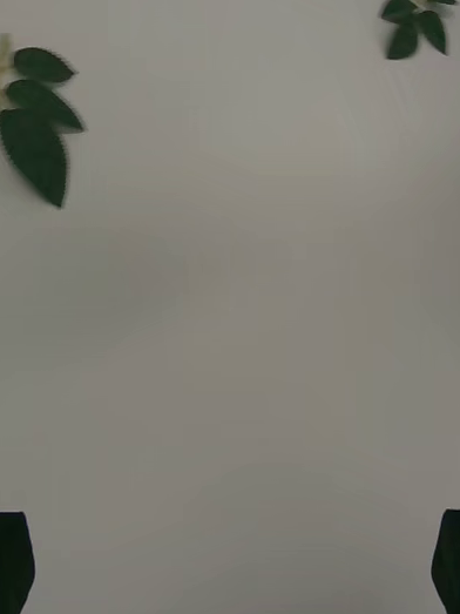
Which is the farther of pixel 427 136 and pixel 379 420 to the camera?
pixel 427 136

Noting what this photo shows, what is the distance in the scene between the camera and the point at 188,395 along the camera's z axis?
1.070 feet

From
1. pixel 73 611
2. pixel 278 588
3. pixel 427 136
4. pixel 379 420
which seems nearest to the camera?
pixel 73 611

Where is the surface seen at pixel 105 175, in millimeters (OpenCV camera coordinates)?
(-94, -100, 346)

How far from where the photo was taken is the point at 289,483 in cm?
33.4

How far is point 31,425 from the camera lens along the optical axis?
0.288m

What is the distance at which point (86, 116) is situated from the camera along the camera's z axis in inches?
13.91

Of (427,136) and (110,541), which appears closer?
(110,541)

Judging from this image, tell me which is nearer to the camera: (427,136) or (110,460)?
(110,460)

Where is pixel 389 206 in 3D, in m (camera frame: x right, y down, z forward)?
(0.153, -0.097, 0.438)

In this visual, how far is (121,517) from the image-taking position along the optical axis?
29.2 centimetres

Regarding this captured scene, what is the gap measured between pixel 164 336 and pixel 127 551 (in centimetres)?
13.9

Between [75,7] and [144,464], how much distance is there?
1.205ft

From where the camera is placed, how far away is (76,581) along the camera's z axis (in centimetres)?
27.5

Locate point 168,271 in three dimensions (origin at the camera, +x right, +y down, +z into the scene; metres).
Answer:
(-0.046, -0.026, 0.344)

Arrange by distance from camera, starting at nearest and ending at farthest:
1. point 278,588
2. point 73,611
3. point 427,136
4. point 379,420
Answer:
point 73,611 < point 278,588 < point 379,420 < point 427,136

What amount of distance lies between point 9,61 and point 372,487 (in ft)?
1.395

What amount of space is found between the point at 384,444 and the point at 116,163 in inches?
12.04

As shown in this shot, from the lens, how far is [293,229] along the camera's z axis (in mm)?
393

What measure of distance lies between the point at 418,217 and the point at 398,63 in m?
0.189

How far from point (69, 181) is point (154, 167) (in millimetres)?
66

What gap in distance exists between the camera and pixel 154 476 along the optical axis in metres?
0.305

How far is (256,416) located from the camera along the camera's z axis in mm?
339
